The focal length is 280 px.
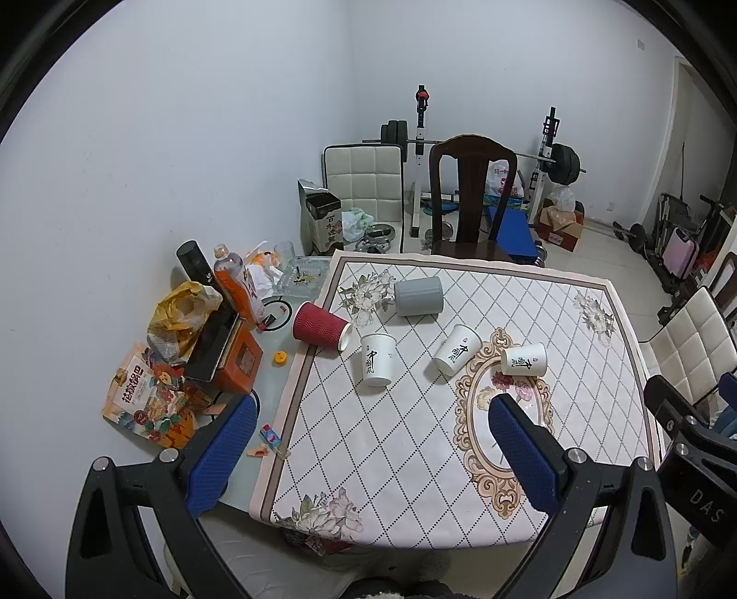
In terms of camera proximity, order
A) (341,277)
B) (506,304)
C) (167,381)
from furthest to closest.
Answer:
(341,277)
(506,304)
(167,381)

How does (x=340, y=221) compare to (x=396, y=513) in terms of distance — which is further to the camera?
(x=340, y=221)

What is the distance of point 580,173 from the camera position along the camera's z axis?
183.3cm

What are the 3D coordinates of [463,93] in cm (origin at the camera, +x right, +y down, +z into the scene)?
(69.9, -166.0, 158.3)

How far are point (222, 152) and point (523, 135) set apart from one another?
2250mm

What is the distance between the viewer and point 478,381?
0.539 meters

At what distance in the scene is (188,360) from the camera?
0.465 m

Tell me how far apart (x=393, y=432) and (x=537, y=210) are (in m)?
2.308

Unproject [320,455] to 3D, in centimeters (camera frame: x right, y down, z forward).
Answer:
(-9.2, 26.1, 46.4)

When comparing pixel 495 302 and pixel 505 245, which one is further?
pixel 505 245

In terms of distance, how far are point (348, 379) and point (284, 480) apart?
242 mm

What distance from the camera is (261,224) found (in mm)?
866

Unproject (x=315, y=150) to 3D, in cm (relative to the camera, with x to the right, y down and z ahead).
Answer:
(-27.1, -79.5, 121.3)

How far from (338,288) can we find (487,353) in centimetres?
40.2

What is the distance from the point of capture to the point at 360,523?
380mm

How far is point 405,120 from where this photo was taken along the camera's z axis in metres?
1.695

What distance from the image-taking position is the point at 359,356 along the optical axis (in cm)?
59.9

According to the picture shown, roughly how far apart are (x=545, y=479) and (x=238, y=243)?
2.830ft

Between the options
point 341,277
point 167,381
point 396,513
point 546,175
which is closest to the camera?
point 396,513

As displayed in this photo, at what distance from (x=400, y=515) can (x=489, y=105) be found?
245.8cm

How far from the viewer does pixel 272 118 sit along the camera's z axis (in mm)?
782

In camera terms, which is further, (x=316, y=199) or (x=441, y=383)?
(x=316, y=199)

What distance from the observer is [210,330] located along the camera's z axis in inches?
20.14
